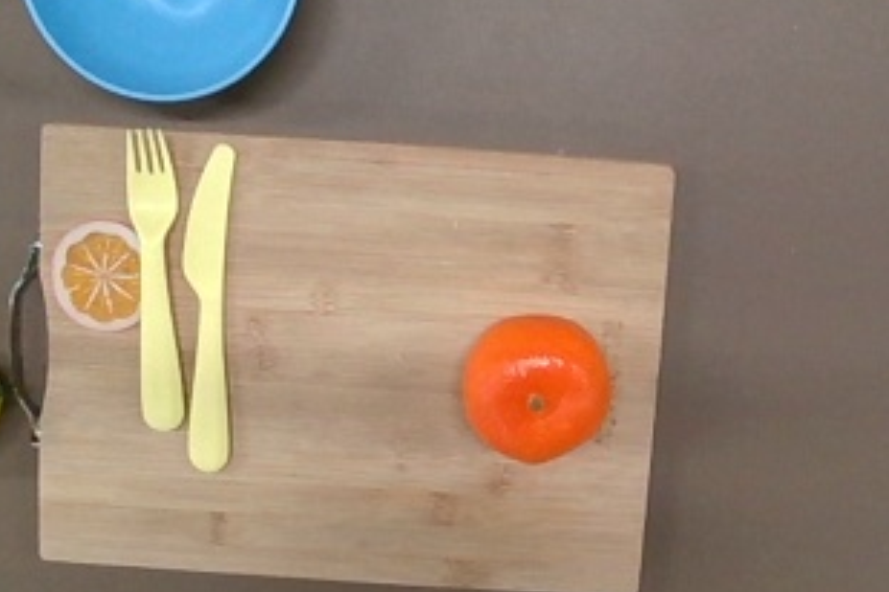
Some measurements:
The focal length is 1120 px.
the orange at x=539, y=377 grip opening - 71 millimetres.
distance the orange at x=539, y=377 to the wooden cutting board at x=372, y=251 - 116 millimetres.
